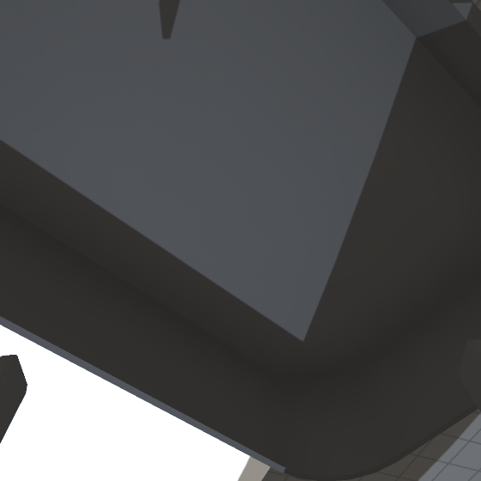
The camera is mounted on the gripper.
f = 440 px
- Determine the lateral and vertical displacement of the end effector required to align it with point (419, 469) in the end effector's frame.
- right: 13.3 cm / down: 22.8 cm
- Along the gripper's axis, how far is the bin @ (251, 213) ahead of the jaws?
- around 12.1 cm
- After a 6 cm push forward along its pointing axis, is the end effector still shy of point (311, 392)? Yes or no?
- yes
